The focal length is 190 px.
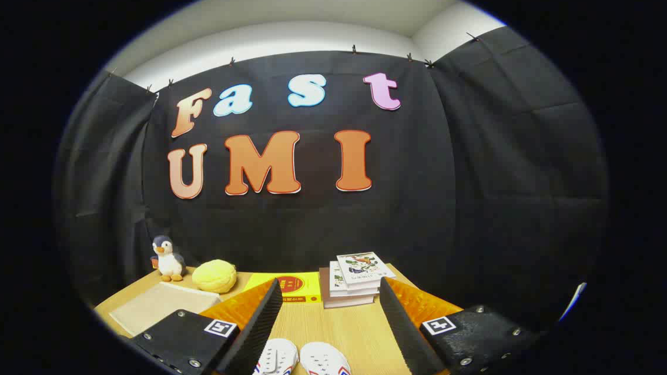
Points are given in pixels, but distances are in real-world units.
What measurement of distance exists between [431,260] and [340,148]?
0.81 metres

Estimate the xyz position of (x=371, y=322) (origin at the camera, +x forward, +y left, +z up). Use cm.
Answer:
(37.7, -10.3, -39.9)

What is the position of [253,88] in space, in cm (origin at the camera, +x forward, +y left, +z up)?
(85.9, 42.7, 63.1)

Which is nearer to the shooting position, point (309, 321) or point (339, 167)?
point (309, 321)

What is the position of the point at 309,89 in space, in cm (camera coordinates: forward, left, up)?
(87.9, 12.1, 58.6)

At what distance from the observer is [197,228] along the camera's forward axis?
818 mm

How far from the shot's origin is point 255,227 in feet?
2.74

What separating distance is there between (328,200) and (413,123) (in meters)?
0.64

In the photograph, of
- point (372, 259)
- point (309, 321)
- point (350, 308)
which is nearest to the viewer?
point (309, 321)

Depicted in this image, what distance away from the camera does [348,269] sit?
560mm

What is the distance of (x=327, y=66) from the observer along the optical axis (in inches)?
35.32

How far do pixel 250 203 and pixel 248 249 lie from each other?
0.26 metres

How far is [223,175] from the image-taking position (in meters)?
0.83

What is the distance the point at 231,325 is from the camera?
2.26 inches

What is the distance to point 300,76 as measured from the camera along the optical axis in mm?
883

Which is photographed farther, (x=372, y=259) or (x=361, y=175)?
(x=361, y=175)

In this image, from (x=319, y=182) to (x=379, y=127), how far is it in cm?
43.0

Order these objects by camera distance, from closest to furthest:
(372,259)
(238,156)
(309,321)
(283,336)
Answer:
(283,336), (309,321), (372,259), (238,156)

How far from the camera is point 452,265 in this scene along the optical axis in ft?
2.86

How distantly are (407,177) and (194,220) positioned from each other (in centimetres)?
112.9

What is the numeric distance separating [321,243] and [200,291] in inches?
24.25

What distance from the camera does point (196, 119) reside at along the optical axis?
0.84 m
